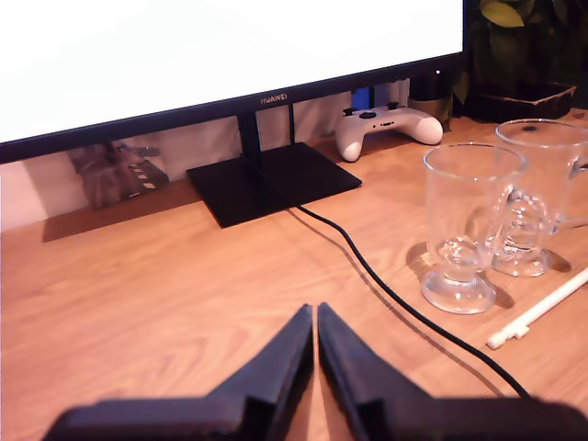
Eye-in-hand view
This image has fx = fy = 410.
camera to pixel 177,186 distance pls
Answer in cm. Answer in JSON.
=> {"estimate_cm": 53.9}
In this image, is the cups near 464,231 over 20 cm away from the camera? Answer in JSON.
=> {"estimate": true}
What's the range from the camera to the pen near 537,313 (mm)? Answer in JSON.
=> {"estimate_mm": 293}
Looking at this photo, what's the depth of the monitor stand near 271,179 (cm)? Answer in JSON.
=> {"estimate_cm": 51.8}
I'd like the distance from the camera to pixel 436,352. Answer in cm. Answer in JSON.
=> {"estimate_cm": 27.3}
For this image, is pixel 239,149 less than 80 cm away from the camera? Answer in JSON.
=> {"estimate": true}
